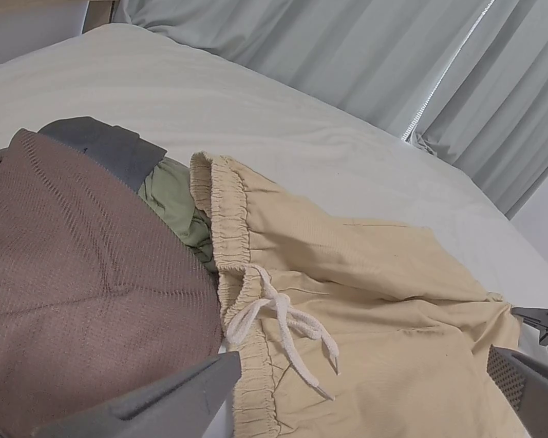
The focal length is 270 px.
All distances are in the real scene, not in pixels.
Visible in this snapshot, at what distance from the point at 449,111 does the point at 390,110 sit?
352 millimetres

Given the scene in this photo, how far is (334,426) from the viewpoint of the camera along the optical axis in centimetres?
16.7

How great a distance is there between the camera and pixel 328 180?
19.69 inches

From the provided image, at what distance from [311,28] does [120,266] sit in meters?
1.116

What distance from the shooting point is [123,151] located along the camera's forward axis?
10.42 inches

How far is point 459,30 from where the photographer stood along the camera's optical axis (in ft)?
2.816

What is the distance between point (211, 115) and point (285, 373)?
1.582 feet

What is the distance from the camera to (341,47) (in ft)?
3.209

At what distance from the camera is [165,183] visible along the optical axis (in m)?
0.269

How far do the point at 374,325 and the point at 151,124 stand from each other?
0.423m

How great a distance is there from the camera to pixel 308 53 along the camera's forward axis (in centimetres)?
100.8

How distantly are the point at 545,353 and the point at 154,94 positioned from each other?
907 millimetres

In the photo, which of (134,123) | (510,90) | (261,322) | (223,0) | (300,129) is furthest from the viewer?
(510,90)

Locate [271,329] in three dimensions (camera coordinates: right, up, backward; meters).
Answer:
(-0.005, -0.085, -0.202)

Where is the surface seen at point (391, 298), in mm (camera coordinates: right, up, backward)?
(114, -81, -244)

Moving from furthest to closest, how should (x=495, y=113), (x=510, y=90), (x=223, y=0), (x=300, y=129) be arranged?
(x=495, y=113) → (x=510, y=90) → (x=223, y=0) → (x=300, y=129)

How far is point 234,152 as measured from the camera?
0.444 meters

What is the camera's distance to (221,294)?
0.684 feet

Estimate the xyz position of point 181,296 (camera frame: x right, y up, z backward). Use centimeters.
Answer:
(-6.8, -5.4, -19.0)

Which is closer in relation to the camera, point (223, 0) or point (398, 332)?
point (398, 332)

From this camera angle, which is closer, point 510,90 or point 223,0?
point 223,0

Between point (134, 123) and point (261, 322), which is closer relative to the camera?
point (261, 322)

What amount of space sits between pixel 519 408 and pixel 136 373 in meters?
0.182
